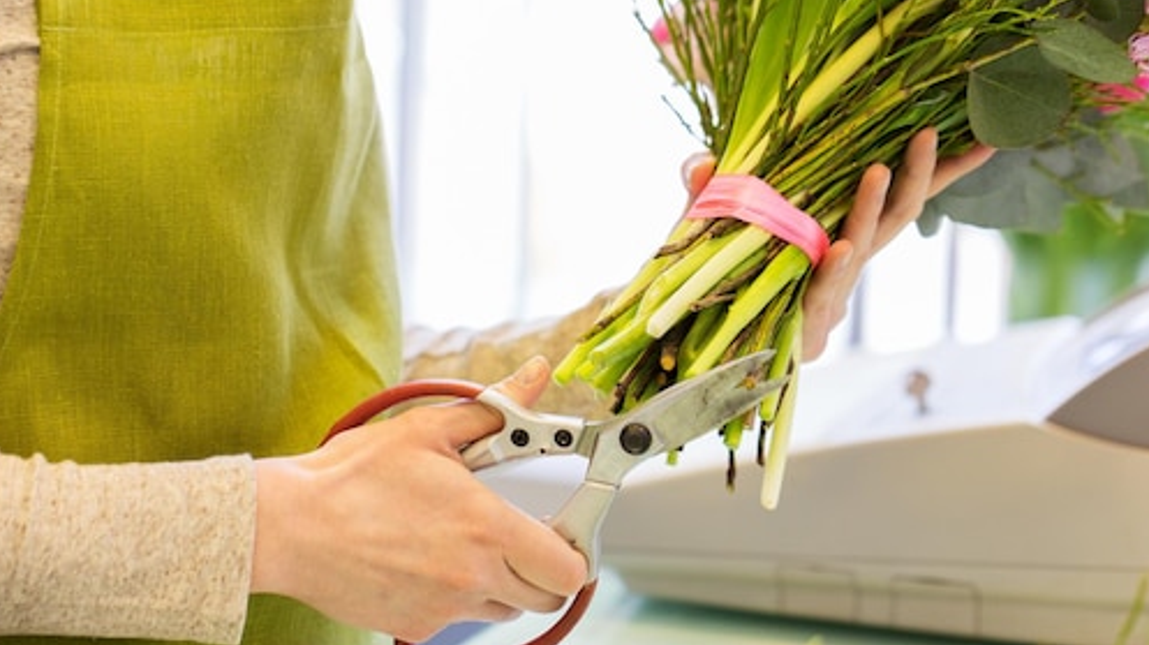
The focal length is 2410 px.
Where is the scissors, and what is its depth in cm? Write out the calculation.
Position in the image: (597, 482)
Edges: (394, 643), (773, 352)
Size in pixels = √((773 − 394)² + (643 − 352)²) = 478 px
Physical size ≈ 17.3 cm
Depth = focal length × physical size ÷ size in pixels = 2410 × 17.3 ÷ 478 = 87.2 cm
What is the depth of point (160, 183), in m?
0.886
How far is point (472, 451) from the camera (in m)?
0.871
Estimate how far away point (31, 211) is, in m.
0.865
